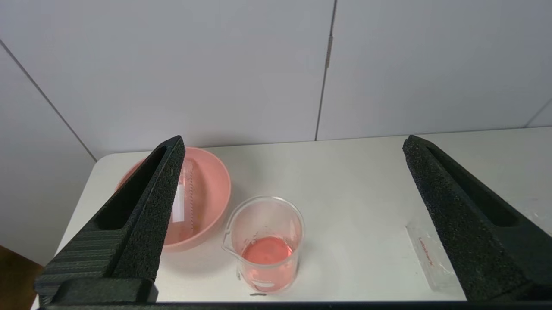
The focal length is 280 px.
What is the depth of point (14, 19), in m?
0.310
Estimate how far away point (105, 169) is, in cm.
47.6
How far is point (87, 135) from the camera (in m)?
0.456
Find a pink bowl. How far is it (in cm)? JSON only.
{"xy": [211, 177], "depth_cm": 41.0}
